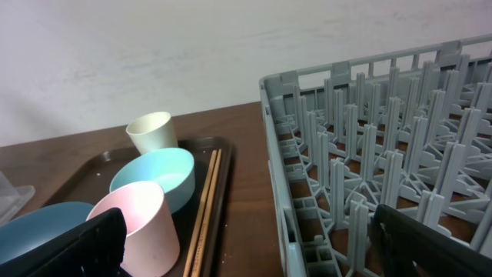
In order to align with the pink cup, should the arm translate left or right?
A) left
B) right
A)
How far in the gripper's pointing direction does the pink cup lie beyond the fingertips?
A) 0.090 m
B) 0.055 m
A)
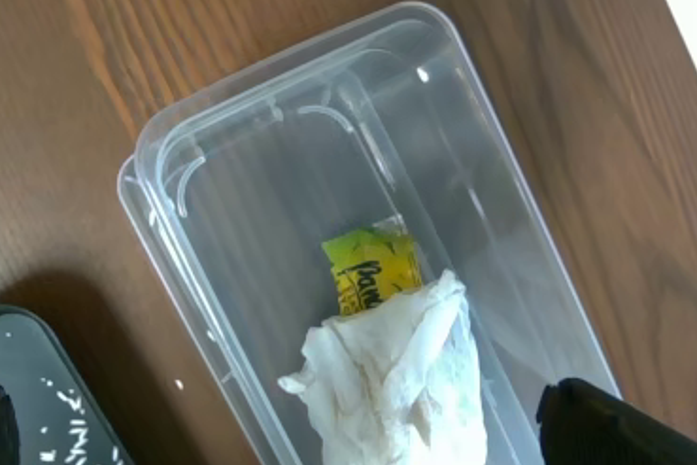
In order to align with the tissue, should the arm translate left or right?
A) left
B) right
B)
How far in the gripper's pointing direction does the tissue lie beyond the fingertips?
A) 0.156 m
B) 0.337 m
A)
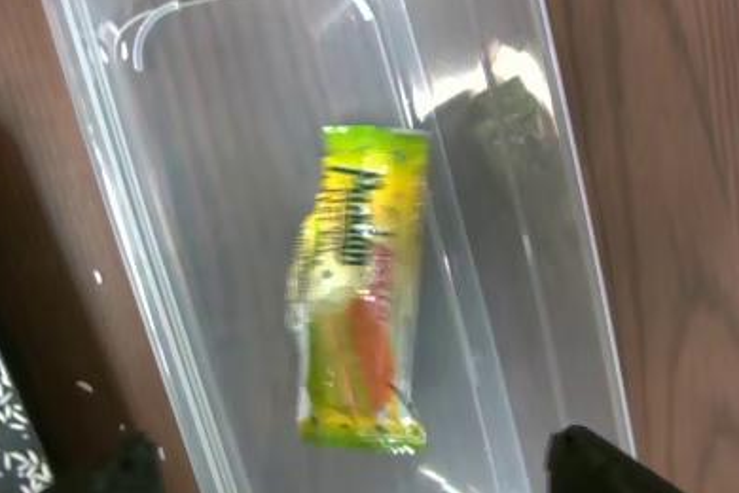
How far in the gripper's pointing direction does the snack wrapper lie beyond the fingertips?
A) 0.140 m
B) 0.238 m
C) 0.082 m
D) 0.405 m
A)
